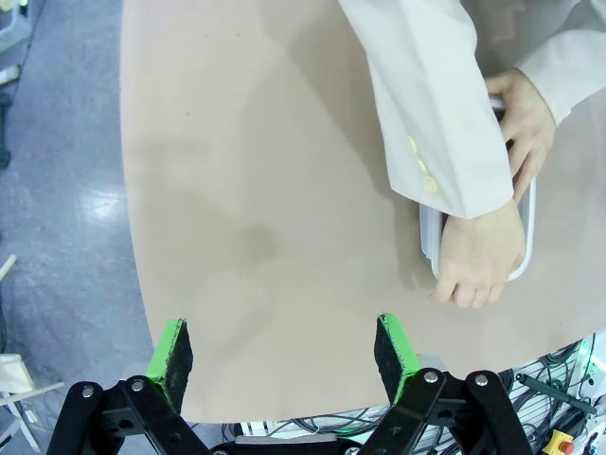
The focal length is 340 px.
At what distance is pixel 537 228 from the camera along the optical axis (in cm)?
38.9

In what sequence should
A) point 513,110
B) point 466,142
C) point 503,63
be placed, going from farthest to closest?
point 503,63 → point 513,110 → point 466,142

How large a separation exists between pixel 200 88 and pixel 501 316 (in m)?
0.466

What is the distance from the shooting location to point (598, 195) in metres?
0.393

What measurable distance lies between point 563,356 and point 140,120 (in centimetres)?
81.0

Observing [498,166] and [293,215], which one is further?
[293,215]

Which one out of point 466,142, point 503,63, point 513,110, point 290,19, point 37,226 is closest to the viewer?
point 466,142

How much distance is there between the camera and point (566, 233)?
1.303 feet

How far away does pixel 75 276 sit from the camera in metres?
1.190

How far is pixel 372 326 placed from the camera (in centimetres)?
38.8

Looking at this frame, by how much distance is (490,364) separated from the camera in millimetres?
423

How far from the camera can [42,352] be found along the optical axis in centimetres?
124.2

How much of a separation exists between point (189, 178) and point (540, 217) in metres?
0.439

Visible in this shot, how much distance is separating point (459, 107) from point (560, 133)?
0.304 meters

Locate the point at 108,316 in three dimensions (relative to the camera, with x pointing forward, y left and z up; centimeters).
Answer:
(123.5, 79.8, -34.7)

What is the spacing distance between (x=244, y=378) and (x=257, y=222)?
19.1 centimetres

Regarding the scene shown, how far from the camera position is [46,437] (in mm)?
1316

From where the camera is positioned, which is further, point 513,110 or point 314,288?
point 314,288

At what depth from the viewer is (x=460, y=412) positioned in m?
0.091

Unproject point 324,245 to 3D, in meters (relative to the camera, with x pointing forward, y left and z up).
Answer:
(0.364, -0.023, -0.014)

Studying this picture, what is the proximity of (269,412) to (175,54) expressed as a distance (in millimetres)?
435

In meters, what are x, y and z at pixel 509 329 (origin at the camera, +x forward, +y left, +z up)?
(0.415, -0.295, -0.139)
